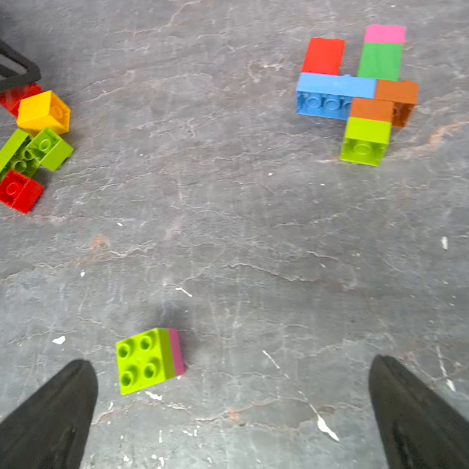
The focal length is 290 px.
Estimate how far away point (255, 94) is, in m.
0.308
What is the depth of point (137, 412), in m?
0.223
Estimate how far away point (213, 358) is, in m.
0.226
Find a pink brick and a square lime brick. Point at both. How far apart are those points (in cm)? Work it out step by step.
Pink brick: at (379, 33), depth ~ 26.4 cm
Square lime brick: at (368, 133), depth ~ 23.0 cm
Difference in the image plane ~ 9.5 cm
Depth difference = 26.4 - 23.0 = 3.4 cm
Straight-line distance = sqrt(difference in the image plane**2 + depth difference**2) = sqrt(9.5**2 + 3.4**2) = 10.1 cm
